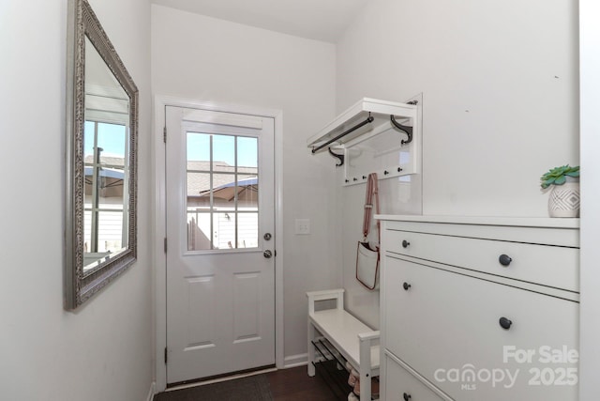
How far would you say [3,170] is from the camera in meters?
0.55

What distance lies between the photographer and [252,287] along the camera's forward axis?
7.47 feet

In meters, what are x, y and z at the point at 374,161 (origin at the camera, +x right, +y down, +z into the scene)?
(0.50, -0.27, 1.93)

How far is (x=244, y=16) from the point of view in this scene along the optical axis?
2172mm

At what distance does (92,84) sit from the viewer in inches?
38.0

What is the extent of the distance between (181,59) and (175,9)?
36cm

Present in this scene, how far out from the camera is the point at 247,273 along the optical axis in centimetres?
227

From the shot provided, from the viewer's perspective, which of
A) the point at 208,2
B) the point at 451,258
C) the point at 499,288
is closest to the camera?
the point at 499,288

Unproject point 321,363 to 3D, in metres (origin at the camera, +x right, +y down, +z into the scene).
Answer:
(0.16, 1.26, 2.21)

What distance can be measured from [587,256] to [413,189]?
93cm

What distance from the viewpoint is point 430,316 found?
1.12 metres

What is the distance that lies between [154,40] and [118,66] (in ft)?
3.43

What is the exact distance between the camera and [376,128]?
185cm

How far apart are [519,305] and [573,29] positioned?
0.87 metres

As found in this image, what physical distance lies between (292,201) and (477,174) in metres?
1.45

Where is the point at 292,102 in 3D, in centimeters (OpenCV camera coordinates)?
(-6, -82, 241)

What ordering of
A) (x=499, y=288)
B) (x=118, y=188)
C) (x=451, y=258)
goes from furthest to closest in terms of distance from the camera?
1. (x=118, y=188)
2. (x=451, y=258)
3. (x=499, y=288)

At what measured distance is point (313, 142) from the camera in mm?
2057

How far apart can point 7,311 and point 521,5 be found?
1724 millimetres

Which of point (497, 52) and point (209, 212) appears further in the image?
point (209, 212)

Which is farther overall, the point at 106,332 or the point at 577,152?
the point at 106,332

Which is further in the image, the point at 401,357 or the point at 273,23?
the point at 273,23

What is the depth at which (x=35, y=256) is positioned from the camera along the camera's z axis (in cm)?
66
